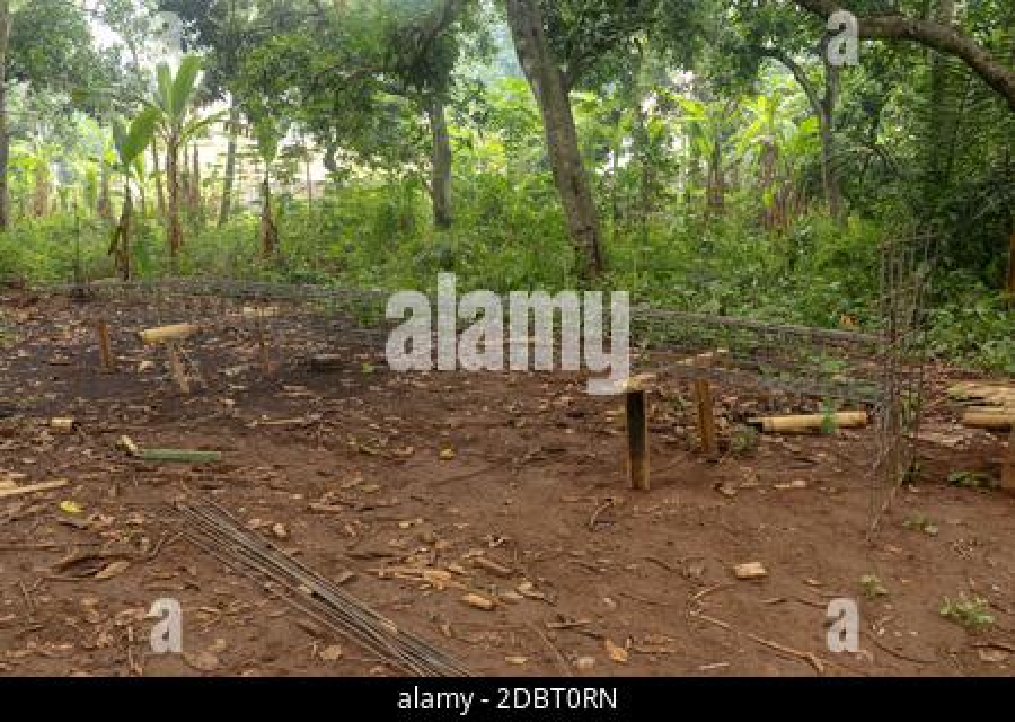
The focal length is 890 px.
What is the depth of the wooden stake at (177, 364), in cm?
607.0
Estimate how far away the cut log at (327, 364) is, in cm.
653.1
